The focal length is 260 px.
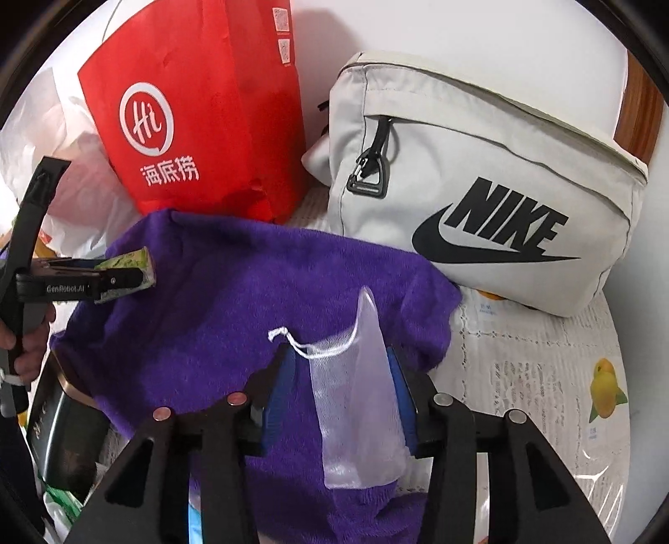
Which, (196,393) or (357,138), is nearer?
(196,393)

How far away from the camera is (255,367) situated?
17.5 cm

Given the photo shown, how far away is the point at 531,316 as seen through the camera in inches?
7.50

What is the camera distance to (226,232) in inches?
9.18

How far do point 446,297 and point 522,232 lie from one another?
0.077m

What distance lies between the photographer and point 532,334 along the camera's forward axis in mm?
180

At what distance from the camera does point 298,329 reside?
0.623 ft

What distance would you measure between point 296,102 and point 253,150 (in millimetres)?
96

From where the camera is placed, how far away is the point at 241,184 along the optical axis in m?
0.206

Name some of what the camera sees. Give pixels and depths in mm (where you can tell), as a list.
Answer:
- light grey Nike fabric bag [481,188]: 148 mm
- sheer white mesh drawstring pouch [356,377]

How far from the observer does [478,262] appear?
176 mm

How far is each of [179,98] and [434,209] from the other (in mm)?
223

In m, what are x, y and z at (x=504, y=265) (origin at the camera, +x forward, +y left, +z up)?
(0.168, -0.126, 0.015)

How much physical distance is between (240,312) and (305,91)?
0.256m

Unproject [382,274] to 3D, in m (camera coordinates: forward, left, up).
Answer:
(0.192, -0.032, 0.007)

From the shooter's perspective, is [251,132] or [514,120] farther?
[251,132]

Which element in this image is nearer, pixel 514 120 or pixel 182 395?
pixel 514 120

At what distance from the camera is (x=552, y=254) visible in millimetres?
147
